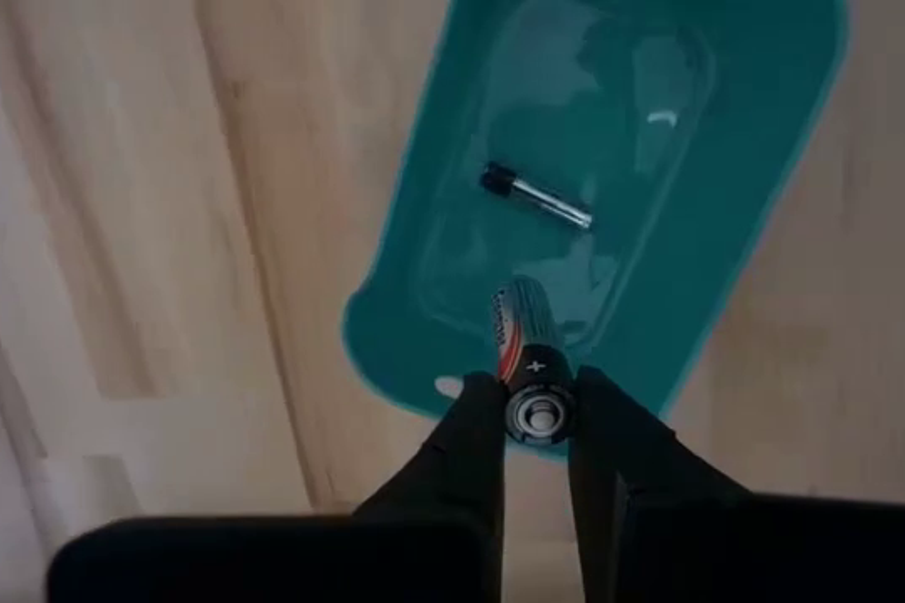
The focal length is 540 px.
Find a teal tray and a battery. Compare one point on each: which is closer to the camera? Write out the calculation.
Teal tray: at (408, 360), depth ≈ 18.7 cm
Battery: at (532, 396), depth ≈ 9.2 cm
Depths: 9.2 < 18.7
Closer: battery
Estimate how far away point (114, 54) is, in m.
0.210
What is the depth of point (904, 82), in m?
0.184
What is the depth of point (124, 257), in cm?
23.5
